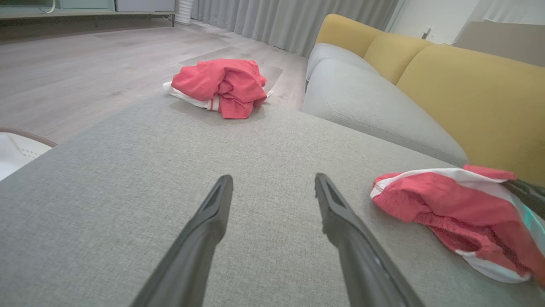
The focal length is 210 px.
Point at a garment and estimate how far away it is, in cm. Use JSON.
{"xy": [454, 199], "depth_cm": 22.4}
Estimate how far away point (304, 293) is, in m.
0.172
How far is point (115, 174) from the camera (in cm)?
21.2
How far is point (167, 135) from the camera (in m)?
0.279
